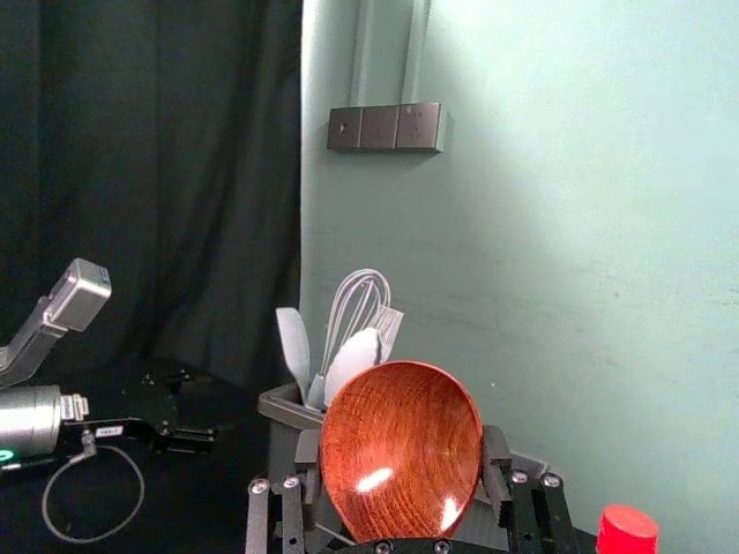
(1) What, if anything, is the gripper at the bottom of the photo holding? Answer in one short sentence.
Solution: The gripper is holding a shiny reddish-brown wooden bowl.
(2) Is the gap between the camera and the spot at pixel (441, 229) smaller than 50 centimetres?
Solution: no
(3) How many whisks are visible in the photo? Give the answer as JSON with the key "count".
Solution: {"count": 1}
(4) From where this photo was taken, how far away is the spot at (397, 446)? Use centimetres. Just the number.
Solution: 16.8
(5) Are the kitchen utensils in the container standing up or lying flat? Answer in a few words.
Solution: Standing up
